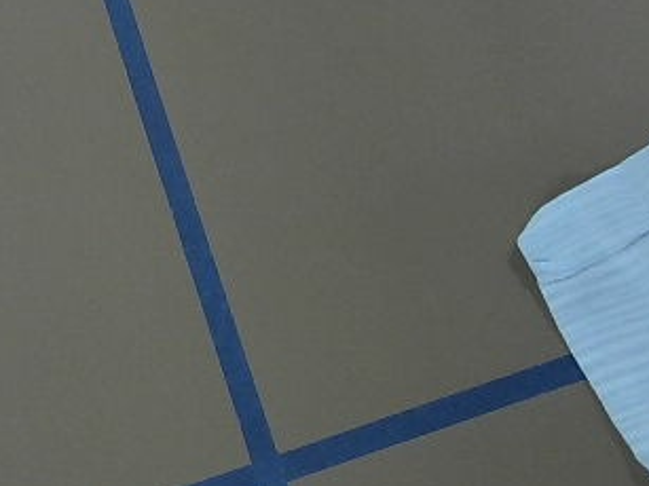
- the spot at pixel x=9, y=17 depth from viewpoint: 15 inches
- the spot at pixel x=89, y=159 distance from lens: 15 inches
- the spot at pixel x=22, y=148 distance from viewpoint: 15 inches
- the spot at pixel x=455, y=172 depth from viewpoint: 15 inches
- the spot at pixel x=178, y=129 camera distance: 15 inches
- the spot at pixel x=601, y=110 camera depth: 15 inches
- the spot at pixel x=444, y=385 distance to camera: 14 inches
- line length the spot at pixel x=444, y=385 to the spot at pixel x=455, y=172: 3 inches
